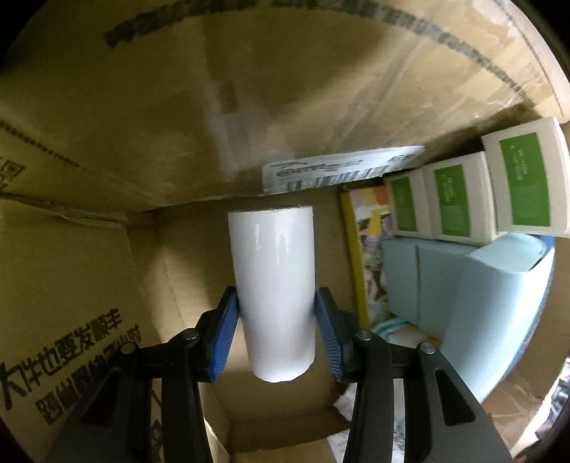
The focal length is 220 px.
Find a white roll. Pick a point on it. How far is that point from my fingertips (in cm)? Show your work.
Where the fingertips would meet: pixel (280, 294), depth ≈ 13.1 cm
White roll: pixel (274, 242), depth ≈ 9.3 cm
Forward = object depth − fingertip depth = 9.3 − 13.1 = -3.8 cm
Right of the fingertips ≈ -0.3 cm
Down from the fingertips ≈ -3.3 cm
Distance = √(forward² + right² + down²) = √((-3.8)² + (-0.3)² + (-3.3)²) = 5.0 cm
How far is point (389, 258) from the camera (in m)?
0.147
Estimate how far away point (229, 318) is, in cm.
9.5
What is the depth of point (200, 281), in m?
0.164
